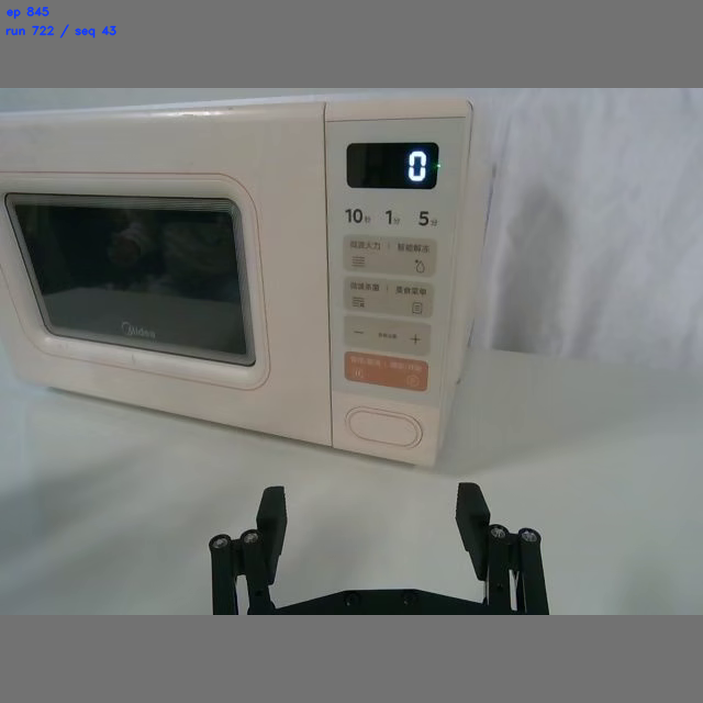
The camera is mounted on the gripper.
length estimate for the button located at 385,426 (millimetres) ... 56
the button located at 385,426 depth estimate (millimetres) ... 315
